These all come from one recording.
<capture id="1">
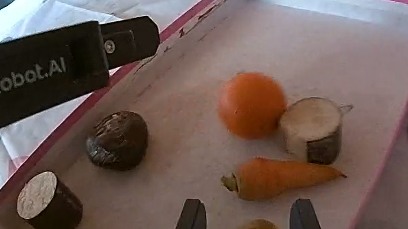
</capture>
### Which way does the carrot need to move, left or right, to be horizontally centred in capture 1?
Left

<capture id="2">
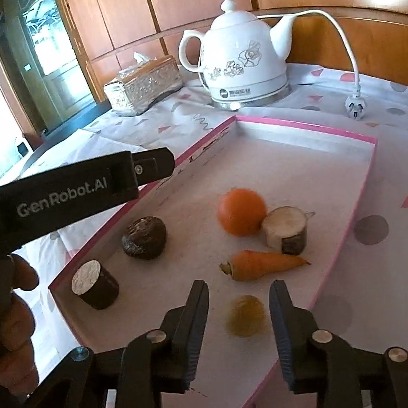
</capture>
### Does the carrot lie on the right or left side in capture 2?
Right

